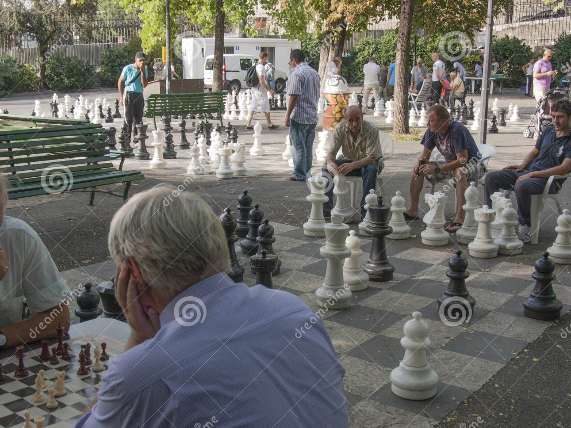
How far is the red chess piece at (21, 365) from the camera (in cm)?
223.8
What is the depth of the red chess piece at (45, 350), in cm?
237.1
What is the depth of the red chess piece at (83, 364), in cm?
226.6
